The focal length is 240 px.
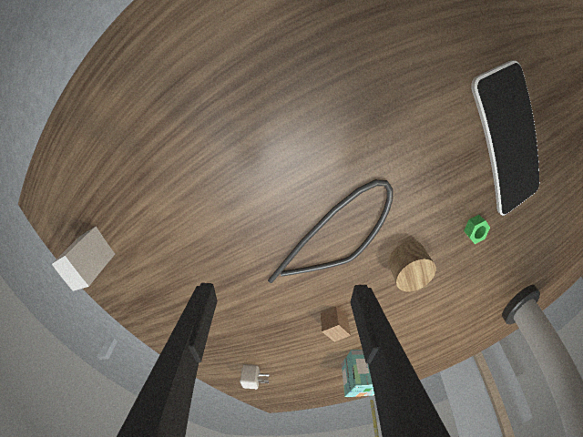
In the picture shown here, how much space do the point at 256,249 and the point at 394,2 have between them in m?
0.253

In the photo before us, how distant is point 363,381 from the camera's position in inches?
10.96

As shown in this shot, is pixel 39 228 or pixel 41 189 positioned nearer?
pixel 41 189

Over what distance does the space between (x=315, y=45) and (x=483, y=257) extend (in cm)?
30.0

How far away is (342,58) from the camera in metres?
0.147

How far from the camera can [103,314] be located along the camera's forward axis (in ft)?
4.837

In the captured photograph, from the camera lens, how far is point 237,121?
17.4 centimetres

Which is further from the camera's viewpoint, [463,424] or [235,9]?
[463,424]

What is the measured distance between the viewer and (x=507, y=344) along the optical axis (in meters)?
1.242

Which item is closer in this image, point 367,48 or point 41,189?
point 367,48

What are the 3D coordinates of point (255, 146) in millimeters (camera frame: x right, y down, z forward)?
(-28, -57, 183)

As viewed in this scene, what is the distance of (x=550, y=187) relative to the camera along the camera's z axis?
18.2 centimetres

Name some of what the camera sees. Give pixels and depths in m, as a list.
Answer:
- box [356, 375]: 0.288 m
- phone [508, 133]: 0.154 m
- plug [252, 377]: 0.336 m
- block [334, 324]: 0.254 m
- cylinder [411, 266]: 0.203 m
- nut [474, 225]: 0.200 m

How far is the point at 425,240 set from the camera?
0.224 metres

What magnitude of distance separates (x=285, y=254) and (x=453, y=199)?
17.7cm

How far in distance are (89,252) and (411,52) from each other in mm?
373

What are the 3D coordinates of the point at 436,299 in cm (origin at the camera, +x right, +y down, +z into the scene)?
(19.5, 10.8, 27.1)

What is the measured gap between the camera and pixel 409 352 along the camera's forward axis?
0.344m
